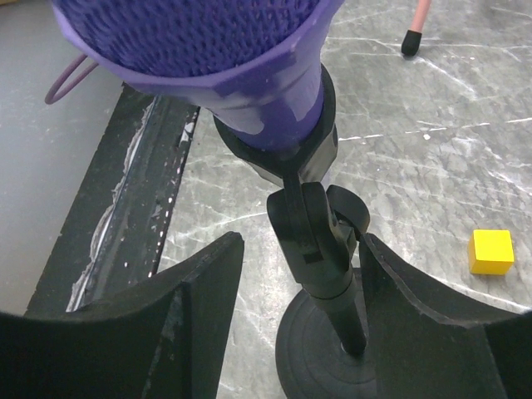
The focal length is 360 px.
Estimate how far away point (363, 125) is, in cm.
37.7
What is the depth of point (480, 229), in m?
0.29
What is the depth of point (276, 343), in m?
0.27
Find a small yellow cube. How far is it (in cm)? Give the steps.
Pixel: (490, 249)
Edge pixels: (491, 230), (491, 273)
Size in pixels = 273 - 230 = 43 px
Actual size ≈ 3.1 cm
Depth = focal length * actual size / size in pixels = 360 * 3.1 / 43 = 26.0 cm
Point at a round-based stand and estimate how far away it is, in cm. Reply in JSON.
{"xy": [322, 373], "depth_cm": 24.6}
